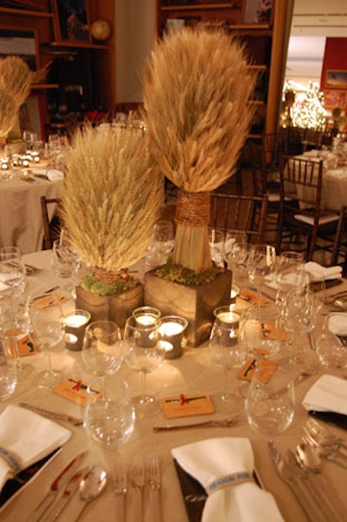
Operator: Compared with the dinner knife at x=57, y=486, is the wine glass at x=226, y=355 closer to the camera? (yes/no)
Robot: no
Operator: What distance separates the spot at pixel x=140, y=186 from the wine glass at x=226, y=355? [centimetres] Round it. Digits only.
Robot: 36
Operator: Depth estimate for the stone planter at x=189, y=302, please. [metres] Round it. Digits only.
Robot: 1.51
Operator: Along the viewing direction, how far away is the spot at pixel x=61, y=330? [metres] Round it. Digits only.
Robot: 1.48
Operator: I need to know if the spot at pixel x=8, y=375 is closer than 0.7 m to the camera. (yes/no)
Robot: no
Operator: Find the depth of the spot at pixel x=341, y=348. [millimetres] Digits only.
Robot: 1506
